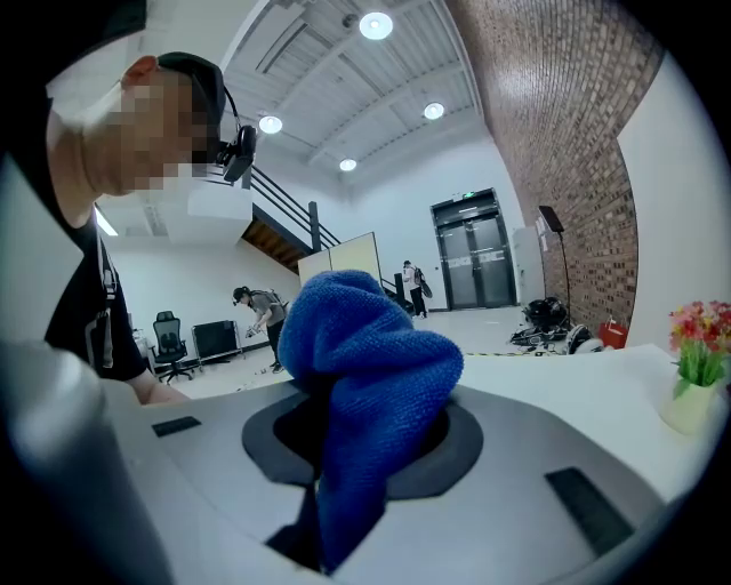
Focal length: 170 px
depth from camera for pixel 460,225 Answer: Maybe 453.3 centimeters.
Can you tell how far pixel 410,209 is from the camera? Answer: Approximately 524.8 centimeters.
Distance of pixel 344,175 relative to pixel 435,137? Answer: The distance is about 386.9 centimeters.
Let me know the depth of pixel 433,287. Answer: Somewhere near 512.8 centimeters.
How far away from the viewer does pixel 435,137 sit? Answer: Estimated at 421.4 centimeters.
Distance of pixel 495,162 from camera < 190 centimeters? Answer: No
